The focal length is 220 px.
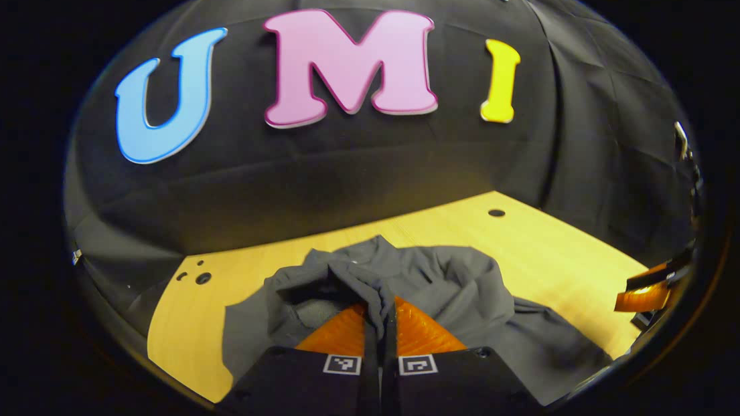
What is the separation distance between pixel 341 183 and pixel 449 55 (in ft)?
1.423

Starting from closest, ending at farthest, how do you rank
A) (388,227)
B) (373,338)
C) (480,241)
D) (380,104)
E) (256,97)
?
(373,338), (256,97), (380,104), (480,241), (388,227)

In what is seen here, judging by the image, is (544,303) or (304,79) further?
(304,79)

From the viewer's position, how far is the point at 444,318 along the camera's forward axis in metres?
0.254

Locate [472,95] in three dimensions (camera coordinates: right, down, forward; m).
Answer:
(0.250, -0.318, 0.418)

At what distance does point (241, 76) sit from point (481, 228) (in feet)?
2.204

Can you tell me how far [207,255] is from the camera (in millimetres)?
493

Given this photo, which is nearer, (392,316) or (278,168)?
(392,316)

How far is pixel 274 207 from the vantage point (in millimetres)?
467

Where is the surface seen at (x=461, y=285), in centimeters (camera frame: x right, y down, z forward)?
(15.2, 14.9, 31.5)

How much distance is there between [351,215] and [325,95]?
333 mm

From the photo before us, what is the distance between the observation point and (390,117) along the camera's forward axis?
408mm

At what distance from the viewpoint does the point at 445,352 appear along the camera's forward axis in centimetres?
6.7

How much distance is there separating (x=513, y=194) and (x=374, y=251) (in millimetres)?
585

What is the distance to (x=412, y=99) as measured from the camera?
39.3 centimetres

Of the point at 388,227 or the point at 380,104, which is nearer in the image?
the point at 380,104

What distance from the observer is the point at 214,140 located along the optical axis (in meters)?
0.323

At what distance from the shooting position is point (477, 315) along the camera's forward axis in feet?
0.767

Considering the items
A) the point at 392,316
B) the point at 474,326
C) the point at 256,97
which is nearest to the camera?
the point at 392,316

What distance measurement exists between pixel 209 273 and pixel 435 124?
70.4 centimetres

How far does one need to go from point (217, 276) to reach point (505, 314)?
59.7 centimetres

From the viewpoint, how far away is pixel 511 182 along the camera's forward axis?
2.096ft

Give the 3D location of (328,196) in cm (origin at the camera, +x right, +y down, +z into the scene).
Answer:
(-9.7, -3.1, 48.9)
